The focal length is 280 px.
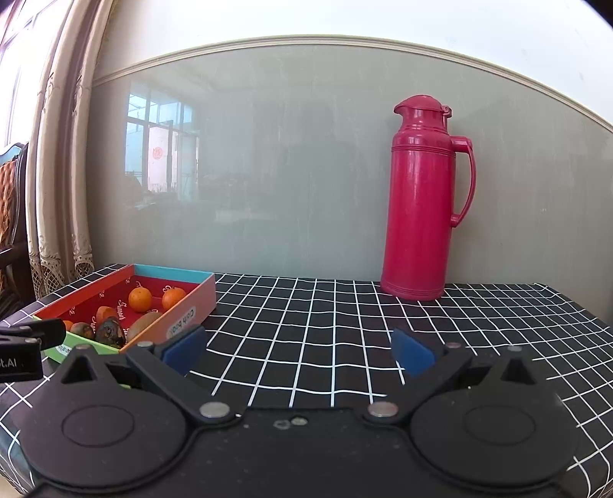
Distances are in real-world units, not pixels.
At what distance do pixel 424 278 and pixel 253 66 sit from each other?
0.586 metres

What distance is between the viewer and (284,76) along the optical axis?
53.8 cm

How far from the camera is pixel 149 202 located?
63.9cm

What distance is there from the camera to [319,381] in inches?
11.15

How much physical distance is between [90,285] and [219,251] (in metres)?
0.337

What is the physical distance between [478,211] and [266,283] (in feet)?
1.662

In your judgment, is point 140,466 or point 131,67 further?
point 131,67

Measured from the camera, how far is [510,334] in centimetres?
35.4

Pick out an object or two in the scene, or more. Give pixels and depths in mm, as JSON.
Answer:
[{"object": "tabletop", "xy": [344, 306], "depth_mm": 475}, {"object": "tall pink flask", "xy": [421, 207], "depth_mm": 471}]

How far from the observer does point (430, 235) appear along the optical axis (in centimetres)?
47.6

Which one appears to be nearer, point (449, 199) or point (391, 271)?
point (449, 199)

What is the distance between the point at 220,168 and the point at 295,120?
19.7 cm

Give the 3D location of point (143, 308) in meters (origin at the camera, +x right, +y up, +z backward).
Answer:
(-0.242, -0.074, -0.390)

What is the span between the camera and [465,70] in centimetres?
48.1

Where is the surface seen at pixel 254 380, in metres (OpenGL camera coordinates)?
(-0.048, -0.126, -0.279)

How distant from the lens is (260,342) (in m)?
0.356

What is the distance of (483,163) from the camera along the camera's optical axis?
0.533 meters

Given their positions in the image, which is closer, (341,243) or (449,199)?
(449,199)
